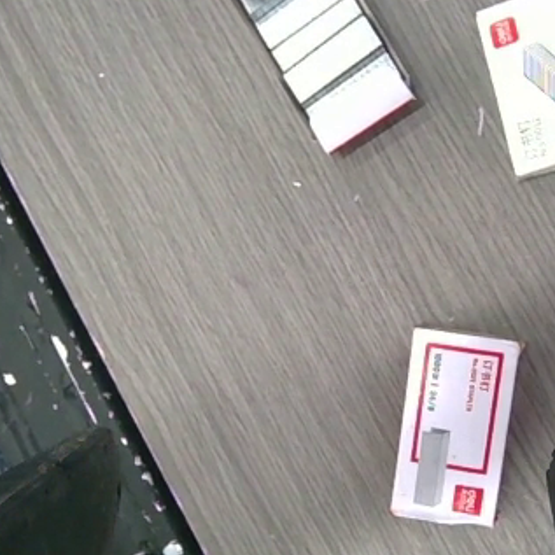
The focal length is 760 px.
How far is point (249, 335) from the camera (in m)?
0.295
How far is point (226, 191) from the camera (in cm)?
29.1
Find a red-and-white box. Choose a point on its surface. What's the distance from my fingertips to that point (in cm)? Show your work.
Where the fingertips would meet: at (331, 453), depth ~ 14.9 cm
Red-and-white box: at (461, 370), depth ~ 26.0 cm
Forward = object depth - fingertip depth = 26.0 - 14.9 = 11.1 cm
Right of the fingertips ~ 4.2 cm
Down from the fingertips ~ -1.5 cm
Total distance = sqrt(forward**2 + right**2 + down**2) = sqrt(11.1**2 + 4.2**2 + (-1.5)**2) = 12.0 cm
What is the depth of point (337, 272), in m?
0.284
